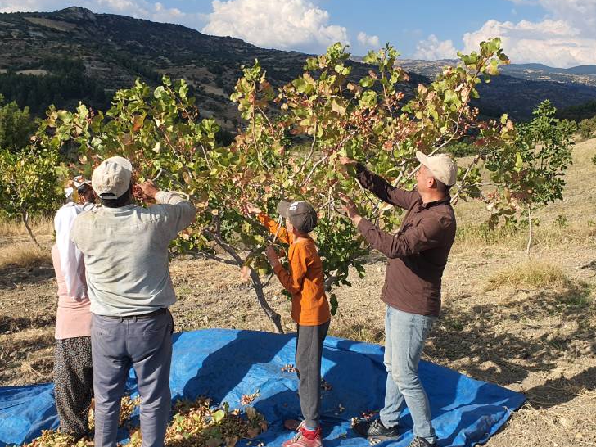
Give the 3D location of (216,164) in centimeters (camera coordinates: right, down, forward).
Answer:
(-52, -38, 356)

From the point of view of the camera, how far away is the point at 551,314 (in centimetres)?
657

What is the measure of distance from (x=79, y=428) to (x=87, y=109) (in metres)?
2.06

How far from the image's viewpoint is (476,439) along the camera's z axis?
365cm

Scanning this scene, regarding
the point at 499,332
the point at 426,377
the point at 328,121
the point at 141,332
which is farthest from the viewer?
the point at 499,332

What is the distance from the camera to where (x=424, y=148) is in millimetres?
4012

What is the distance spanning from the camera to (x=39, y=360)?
18.2ft

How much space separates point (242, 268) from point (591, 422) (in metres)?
2.76

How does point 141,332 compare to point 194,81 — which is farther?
point 194,81

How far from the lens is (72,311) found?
3375 mm

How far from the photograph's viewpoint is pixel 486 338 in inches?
238

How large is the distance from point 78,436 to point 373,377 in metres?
2.11

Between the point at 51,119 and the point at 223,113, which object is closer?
the point at 51,119

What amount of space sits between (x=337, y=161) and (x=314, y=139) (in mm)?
349

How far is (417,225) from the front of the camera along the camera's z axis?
300 cm

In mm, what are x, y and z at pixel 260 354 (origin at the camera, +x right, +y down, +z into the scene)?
(-293, 1033, 4408)

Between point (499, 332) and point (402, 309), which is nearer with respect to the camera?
point (402, 309)

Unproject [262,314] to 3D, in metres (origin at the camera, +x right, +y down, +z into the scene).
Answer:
(-0.46, 1.19, 7.27)

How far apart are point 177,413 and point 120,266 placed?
1674 millimetres

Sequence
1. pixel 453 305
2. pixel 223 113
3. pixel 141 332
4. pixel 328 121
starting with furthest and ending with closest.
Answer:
pixel 223 113
pixel 453 305
pixel 328 121
pixel 141 332

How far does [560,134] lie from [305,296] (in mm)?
7875

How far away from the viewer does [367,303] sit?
305 inches

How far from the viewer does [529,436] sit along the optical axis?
3.76 m
